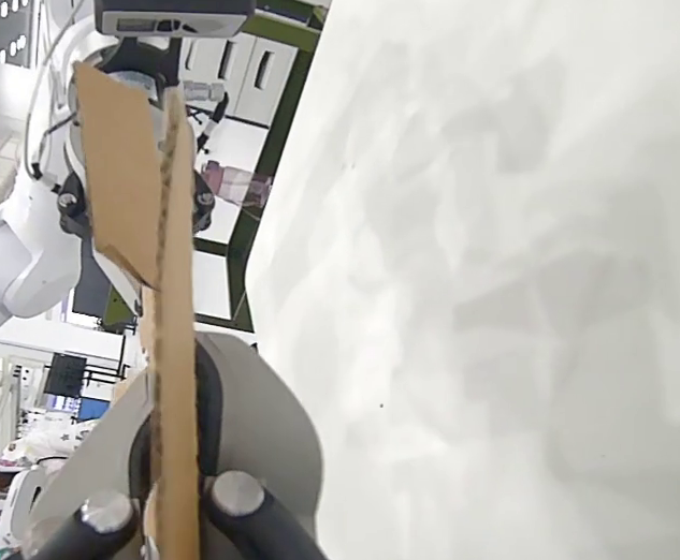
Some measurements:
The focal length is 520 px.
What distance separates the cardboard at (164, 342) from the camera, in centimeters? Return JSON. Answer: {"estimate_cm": 8.6}
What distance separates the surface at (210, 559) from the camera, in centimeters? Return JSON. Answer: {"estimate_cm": 7.7}
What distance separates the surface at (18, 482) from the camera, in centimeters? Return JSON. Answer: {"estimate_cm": 82.0}
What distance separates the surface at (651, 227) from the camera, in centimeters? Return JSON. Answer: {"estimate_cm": 21.5}
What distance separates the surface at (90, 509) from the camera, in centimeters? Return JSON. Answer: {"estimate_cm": 6.9}
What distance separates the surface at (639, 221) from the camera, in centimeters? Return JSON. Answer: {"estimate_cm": 22.1}
